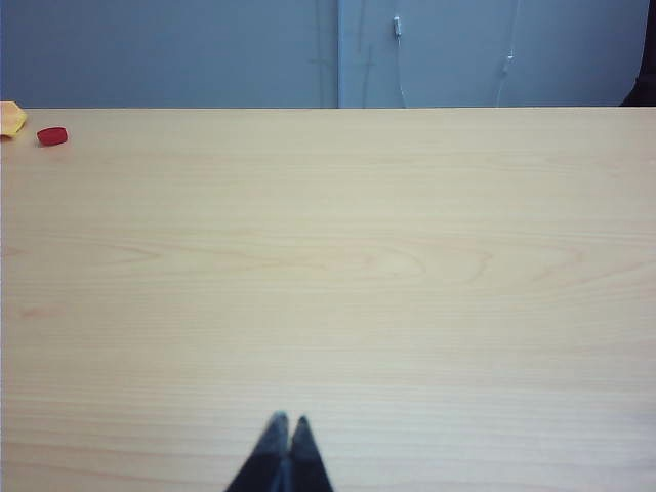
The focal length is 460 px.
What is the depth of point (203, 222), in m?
0.42
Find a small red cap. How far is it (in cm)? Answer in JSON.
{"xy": [51, 135], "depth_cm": 57.7}
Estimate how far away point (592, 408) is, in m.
0.25
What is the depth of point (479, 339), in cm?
29.4
